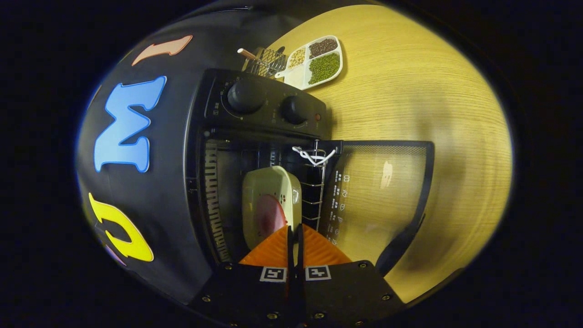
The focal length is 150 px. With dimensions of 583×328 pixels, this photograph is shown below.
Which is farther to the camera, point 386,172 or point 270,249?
point 386,172

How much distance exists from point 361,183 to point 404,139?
0.09 metres

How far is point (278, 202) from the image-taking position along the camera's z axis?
0.15 m

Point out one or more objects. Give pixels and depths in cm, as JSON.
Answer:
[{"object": "dish", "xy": [270, 200], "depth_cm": 16.2}, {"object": "open oven", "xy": [255, 136], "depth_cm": 13.4}]

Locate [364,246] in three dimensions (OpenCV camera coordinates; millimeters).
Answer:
(107, 133, 168)

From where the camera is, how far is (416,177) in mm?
120

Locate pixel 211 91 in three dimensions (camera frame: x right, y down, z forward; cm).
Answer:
(-7.1, -7.6, 9.8)

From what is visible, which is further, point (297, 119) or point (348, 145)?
point (348, 145)

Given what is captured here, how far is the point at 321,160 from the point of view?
0.519 ft

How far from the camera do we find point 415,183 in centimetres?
12.0

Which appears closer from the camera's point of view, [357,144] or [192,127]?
[192,127]

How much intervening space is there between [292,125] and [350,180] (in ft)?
0.38

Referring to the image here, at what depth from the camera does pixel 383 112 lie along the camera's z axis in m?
0.14

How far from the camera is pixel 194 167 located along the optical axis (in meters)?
0.10

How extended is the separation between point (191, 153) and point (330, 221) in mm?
223

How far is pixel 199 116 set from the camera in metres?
0.10

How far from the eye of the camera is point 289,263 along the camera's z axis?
0.246 ft

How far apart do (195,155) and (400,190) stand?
0.706 ft
